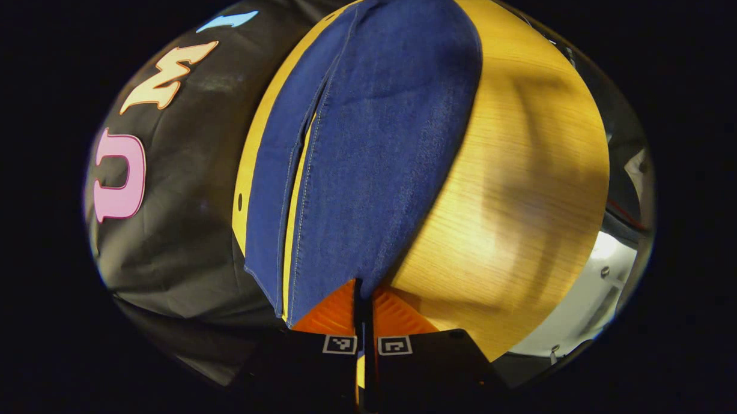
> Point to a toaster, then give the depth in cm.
no toaster visible
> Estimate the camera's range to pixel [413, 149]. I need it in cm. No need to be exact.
11
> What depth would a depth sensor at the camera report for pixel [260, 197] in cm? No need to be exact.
31
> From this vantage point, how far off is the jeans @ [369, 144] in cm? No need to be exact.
14
